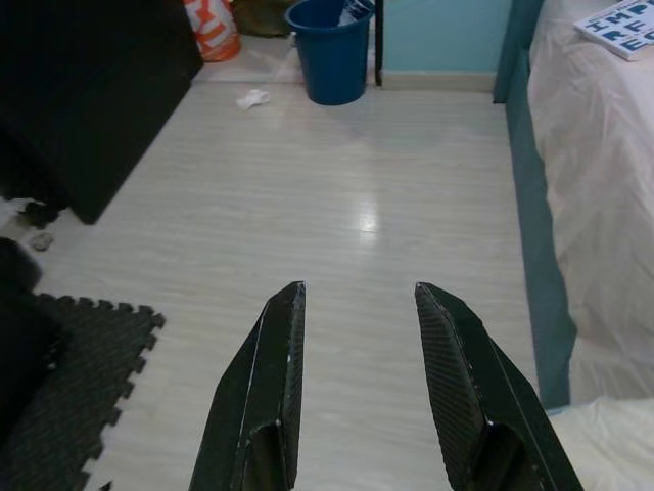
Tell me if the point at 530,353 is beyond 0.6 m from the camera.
yep

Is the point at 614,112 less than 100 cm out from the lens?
yep

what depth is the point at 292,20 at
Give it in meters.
Looking through the camera, the point at 292,20 is about 1.369 m away.

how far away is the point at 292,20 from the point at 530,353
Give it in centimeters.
The estimated distance from the point at 292,20 to the point at 530,353 is 119.4 cm.

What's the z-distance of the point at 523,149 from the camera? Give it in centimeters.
The range from the camera to the point at 523,149 is 108.9 cm.

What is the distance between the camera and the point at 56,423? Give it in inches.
From the viewpoint of this photo, the point at 56,423 is 32.4 in away.

